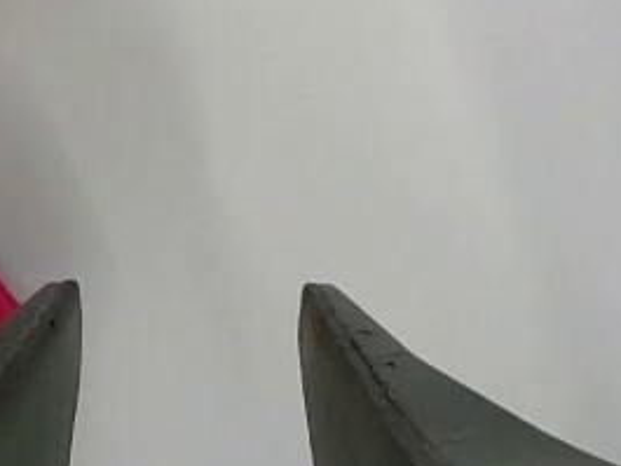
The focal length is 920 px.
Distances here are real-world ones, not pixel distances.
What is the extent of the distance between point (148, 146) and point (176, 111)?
0.011 m

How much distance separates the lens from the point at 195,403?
22.6 centimetres

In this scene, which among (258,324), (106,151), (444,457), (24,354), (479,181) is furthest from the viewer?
(479,181)

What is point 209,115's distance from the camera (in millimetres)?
217

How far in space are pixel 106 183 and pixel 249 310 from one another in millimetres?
48

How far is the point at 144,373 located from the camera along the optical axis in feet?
0.719

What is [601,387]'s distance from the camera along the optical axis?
27.9 cm

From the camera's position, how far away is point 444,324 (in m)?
0.253

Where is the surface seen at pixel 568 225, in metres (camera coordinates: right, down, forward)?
(0.071, -0.003, 0.267)

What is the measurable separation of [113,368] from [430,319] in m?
0.086

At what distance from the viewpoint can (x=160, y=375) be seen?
0.221m

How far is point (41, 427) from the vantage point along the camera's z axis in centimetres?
11.2

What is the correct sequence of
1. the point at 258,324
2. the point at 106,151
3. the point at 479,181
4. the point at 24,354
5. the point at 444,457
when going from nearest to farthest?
the point at 444,457
the point at 24,354
the point at 106,151
the point at 258,324
the point at 479,181

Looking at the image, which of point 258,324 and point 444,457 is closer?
point 444,457

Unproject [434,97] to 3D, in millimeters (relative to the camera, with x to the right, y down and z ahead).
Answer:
(31, -36, 243)

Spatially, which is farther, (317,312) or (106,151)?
(106,151)

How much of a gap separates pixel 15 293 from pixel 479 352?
127 mm

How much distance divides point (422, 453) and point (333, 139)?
6.10 inches

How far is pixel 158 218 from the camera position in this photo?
215 millimetres

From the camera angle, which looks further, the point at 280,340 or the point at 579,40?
the point at 579,40

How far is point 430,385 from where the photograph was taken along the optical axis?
0.103 m

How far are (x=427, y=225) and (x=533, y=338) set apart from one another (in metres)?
0.048

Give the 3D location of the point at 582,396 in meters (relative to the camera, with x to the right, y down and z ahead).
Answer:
(0.077, 0.046, 0.277)
